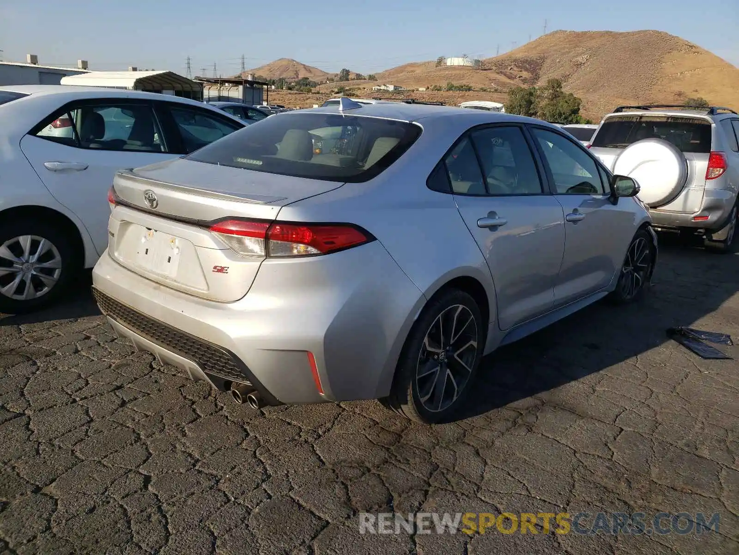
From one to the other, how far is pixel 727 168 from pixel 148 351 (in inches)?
283

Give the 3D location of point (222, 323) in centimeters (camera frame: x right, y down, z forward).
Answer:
(-64, 20, 272)

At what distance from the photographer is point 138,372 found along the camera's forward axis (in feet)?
12.5

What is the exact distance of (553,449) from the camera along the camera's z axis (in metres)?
3.23

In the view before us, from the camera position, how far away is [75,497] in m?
2.61

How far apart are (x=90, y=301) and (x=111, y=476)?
2576mm

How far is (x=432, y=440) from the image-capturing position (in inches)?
128

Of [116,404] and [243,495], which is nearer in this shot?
[243,495]

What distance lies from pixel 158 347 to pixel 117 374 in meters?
0.98

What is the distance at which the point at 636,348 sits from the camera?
187 inches

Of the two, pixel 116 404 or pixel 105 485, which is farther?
pixel 116 404

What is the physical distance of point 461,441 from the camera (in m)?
3.26

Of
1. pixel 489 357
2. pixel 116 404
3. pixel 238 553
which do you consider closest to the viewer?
pixel 238 553

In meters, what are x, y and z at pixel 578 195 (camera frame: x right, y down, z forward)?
(1.46, -0.57, 4.41)

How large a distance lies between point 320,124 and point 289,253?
4.23 ft

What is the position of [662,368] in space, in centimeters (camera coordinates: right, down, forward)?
(205, 64, 439)

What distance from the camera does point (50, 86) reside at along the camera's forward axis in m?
5.45

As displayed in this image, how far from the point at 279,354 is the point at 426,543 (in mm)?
963

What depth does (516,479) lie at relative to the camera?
116 inches

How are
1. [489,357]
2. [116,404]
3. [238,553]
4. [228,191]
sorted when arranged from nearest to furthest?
[238,553]
[228,191]
[116,404]
[489,357]

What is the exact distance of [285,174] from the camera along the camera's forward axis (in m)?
3.09

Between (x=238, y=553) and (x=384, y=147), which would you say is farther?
(x=384, y=147)

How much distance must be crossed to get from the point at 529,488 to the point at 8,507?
7.26 ft
